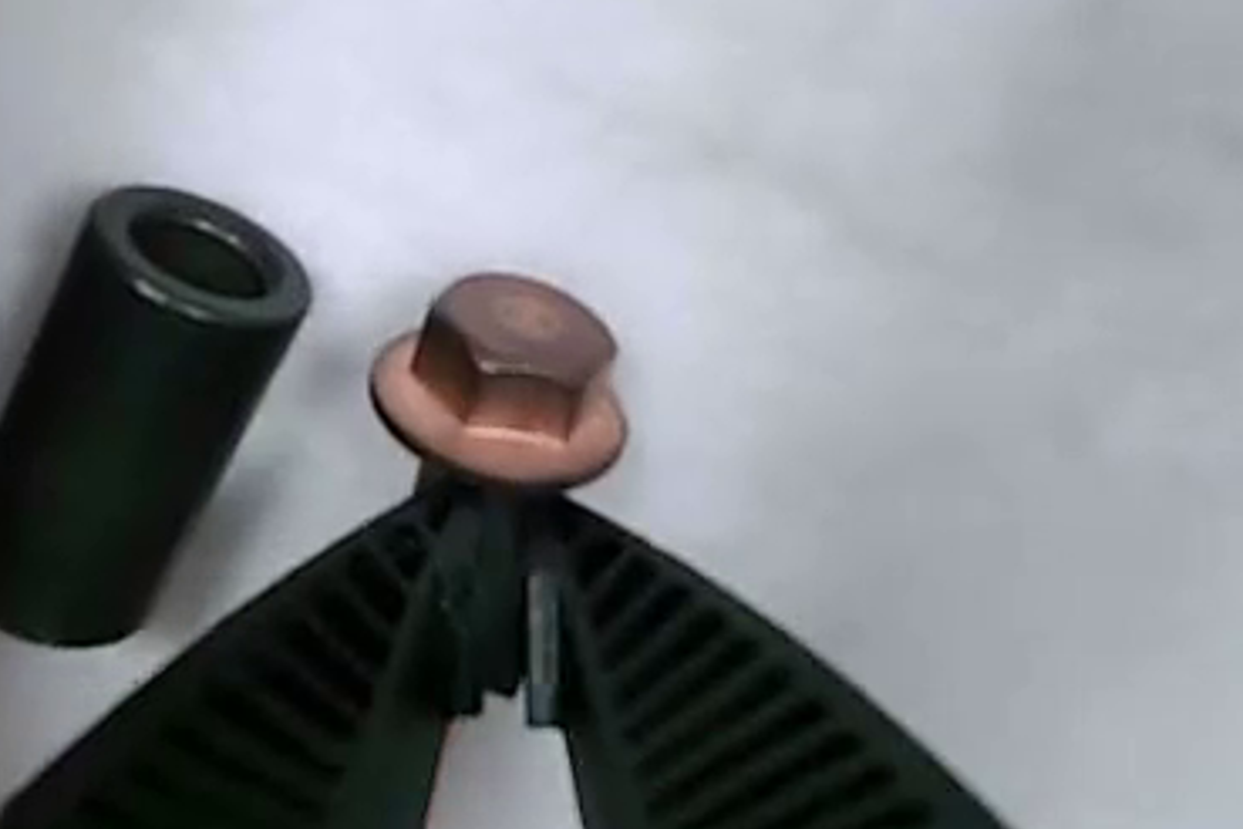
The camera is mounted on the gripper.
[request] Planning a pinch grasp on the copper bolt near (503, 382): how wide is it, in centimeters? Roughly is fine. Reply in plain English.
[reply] Around 2 cm, I'd say.
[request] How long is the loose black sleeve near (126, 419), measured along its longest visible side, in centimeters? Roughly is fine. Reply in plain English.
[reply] Best guess, 4 cm.
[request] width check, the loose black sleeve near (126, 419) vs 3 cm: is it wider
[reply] No
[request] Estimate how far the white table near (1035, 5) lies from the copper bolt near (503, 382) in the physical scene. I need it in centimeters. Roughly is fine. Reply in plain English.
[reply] My estimate is 5 cm.
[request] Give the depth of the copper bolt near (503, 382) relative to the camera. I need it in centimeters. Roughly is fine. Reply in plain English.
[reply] About 11 cm from the camera.
